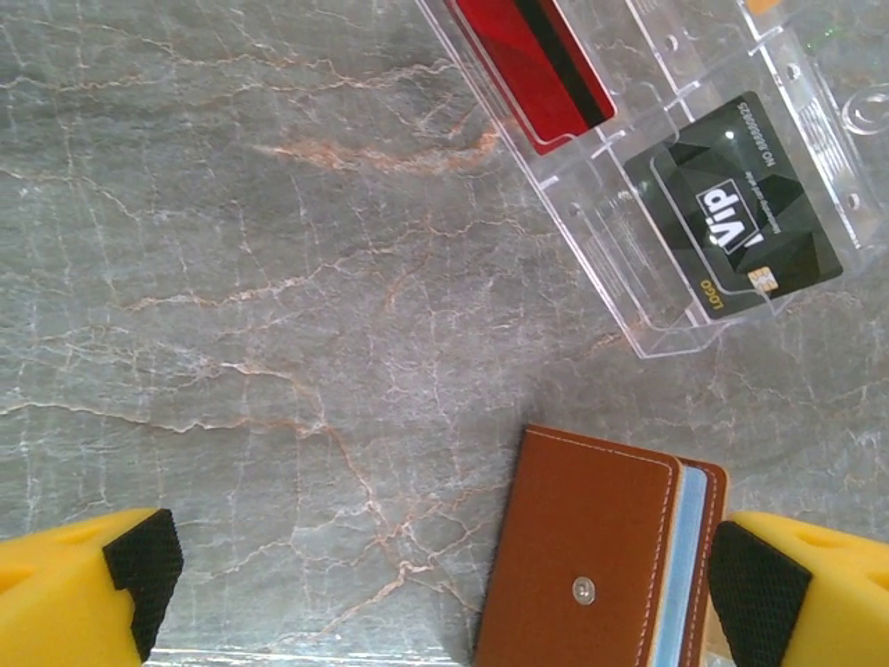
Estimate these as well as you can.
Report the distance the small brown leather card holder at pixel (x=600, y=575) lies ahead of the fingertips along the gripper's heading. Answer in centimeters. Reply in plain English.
The approach depth from the fingertips to the small brown leather card holder at pixel (x=600, y=575) is about 6.4 cm.
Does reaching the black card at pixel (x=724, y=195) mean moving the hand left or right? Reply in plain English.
The black card at pixel (x=724, y=195) is positioned to the gripper's right.
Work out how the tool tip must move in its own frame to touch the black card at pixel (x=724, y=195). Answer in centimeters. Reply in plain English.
The hand-frame displacement from the fingertips to the black card at pixel (x=724, y=195) is 11.5 cm right, 2.6 cm up and 15.9 cm forward.
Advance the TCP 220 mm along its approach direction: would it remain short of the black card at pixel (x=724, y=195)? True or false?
false
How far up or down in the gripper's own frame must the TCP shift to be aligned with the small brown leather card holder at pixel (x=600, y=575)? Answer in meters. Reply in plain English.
The TCP, moving up or down in the tool frame to center on the small brown leather card holder at pixel (x=600, y=575), needs to go 0.085 m down.
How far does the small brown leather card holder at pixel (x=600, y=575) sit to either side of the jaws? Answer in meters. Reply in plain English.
Seen from the wrist camera, the small brown leather card holder at pixel (x=600, y=575) is offset from the fingertips by 0.054 m right.
